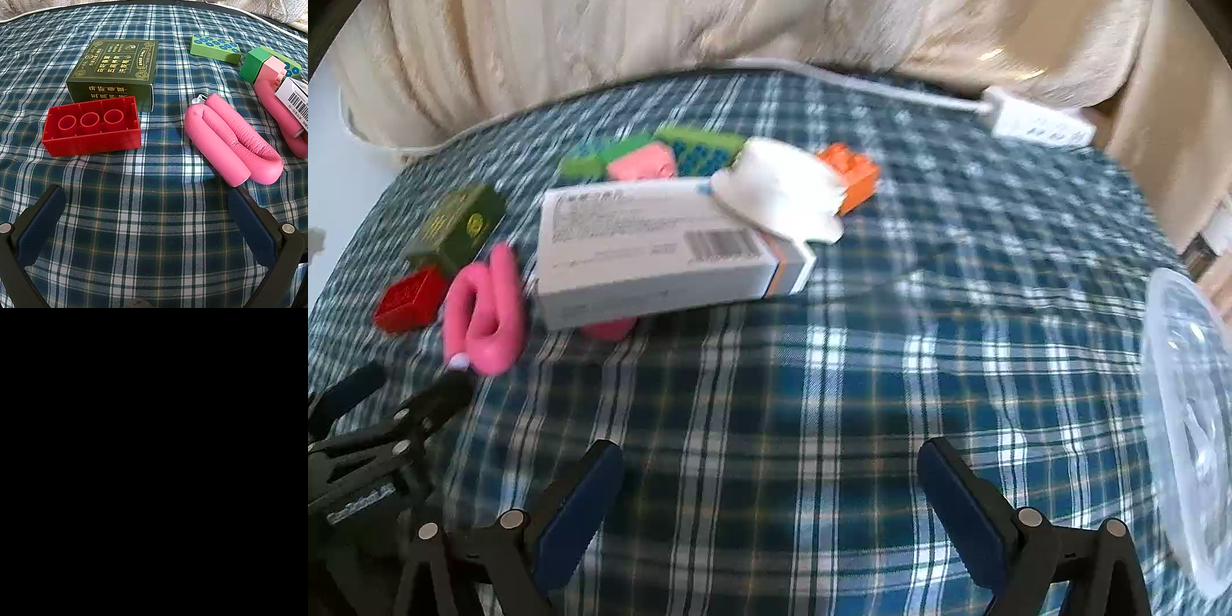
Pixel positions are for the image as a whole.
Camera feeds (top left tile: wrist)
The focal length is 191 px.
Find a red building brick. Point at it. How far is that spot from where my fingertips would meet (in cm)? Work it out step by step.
Where the fingertips would meet: pixel (144, 178), depth ≈ 13.1 cm
Red building brick: pixel (93, 126), depth ≈ 12.0 cm
Ahead = object depth - fingertip depth = 12.0 - 13.1 = -1.1 cm
Right of the fingertips ≈ -3.3 cm
Down from the fingertips ≈ -3.6 cm
Total distance = sqrt(ahead^2 + right^2 + down^2) = sqrt((-1.1)^2 + (-3.3)^2 + (-3.6)^2) = 5.0 cm
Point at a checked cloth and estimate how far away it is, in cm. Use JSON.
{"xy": [115, 231], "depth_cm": 10.1}
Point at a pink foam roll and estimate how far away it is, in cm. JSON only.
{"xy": [230, 141], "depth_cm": 12.5}
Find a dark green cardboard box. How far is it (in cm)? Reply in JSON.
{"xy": [115, 69], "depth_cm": 14.5}
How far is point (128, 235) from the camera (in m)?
0.10
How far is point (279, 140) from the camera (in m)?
0.14
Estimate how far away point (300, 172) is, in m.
0.12
